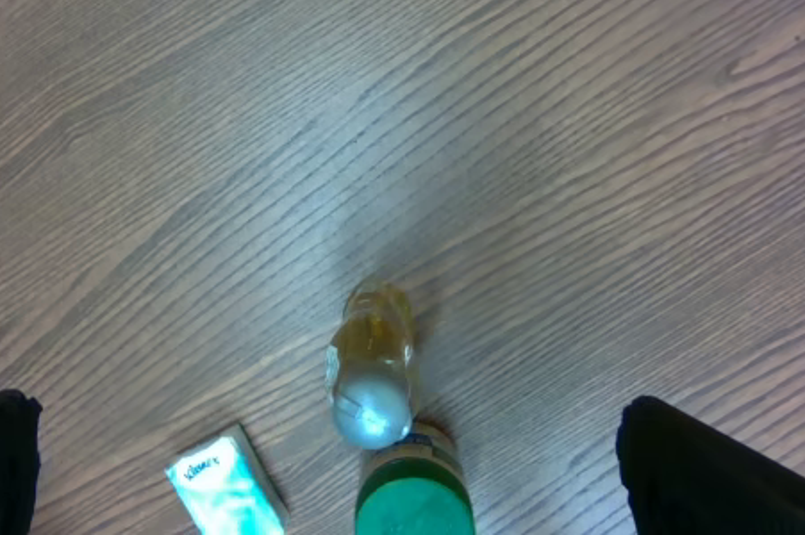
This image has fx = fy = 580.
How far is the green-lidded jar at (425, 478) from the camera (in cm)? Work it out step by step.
Physical size ≈ 5.7 cm
Endpoints: (361, 478), (463, 478)
Apparent size = 463 - 361 = 102 px
Depth = focal length * physical size / apparent size = 580 * 5.7 / 102 = 32.4 cm
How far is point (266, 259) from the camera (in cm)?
39.7
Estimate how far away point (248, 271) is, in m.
0.399
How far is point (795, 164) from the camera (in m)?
0.368
